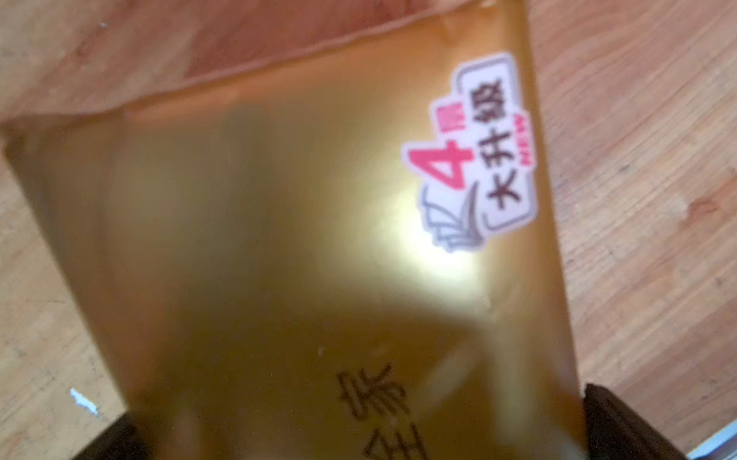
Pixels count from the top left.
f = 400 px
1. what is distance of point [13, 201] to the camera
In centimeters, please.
About 13.8 cm
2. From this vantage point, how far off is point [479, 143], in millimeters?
About 53 mm
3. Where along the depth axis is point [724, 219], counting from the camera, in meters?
About 0.139 m
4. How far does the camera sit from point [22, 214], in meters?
About 0.139 m
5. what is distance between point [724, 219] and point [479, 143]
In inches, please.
About 5.7 in
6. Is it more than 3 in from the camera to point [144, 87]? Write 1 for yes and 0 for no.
1
